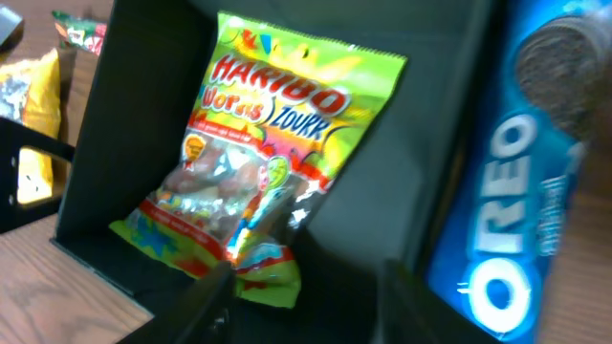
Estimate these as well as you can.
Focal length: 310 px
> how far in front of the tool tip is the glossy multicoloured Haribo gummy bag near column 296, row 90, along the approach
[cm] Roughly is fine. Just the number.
13
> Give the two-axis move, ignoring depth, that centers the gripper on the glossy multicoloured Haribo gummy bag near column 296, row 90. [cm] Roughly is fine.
0 to the left, 4 up
